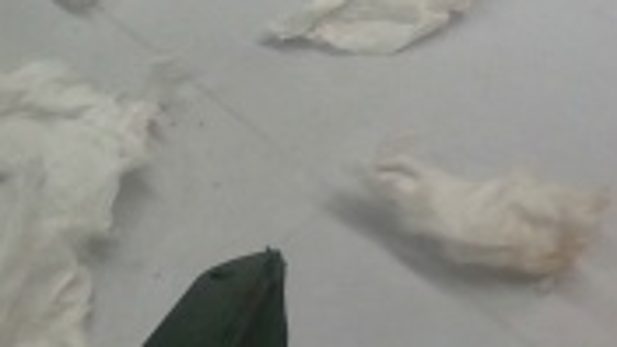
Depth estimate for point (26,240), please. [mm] Estimated at 196mm.
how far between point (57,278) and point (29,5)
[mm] Roughly 114mm in a straight line.
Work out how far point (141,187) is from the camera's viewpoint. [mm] Around 213mm.
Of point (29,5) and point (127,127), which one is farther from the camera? I'd go with point (29,5).
